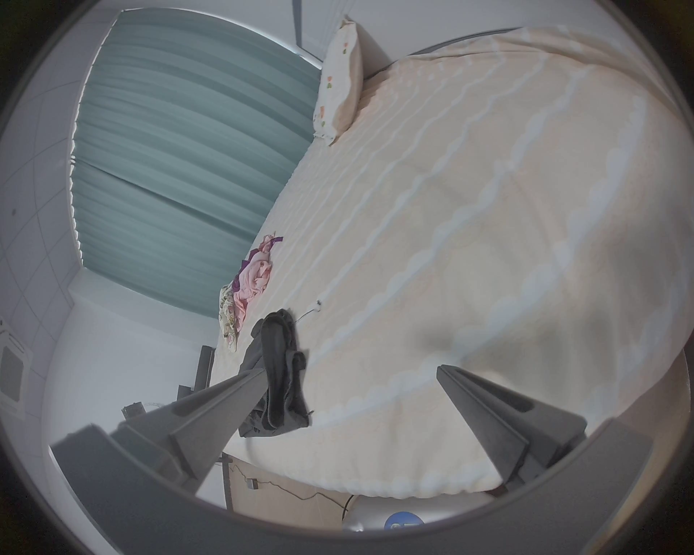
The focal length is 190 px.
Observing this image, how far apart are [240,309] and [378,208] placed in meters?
0.71

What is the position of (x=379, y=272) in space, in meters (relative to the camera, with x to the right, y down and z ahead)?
(0.033, -0.006, 0.190)

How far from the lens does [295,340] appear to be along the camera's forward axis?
11.21 inches

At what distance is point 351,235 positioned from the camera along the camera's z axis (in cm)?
25.9

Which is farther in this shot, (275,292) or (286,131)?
(286,131)

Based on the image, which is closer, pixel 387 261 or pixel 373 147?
pixel 387 261

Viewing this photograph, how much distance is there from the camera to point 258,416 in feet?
0.86

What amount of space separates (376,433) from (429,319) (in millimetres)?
103

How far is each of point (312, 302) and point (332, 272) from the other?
5.9 cm

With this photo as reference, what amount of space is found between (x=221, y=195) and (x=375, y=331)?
6.116ft

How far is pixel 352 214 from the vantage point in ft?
0.91

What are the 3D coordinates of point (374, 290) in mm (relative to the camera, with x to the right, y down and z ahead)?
(28, 12, 187)

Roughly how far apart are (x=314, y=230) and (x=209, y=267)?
2154mm

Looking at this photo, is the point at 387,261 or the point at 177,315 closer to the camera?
the point at 387,261

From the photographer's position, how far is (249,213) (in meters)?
1.59

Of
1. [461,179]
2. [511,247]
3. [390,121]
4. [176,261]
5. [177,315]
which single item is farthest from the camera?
[177,315]

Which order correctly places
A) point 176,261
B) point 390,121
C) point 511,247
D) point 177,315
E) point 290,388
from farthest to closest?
point 177,315
point 176,261
point 390,121
point 290,388
point 511,247

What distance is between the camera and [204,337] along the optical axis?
2274mm

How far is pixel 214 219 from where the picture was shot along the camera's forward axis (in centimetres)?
153.3

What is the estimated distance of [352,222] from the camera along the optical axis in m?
0.27

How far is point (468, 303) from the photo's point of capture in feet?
0.36

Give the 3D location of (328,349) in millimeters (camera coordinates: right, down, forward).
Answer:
(-22, 84, 213)

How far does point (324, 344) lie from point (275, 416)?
12.5cm
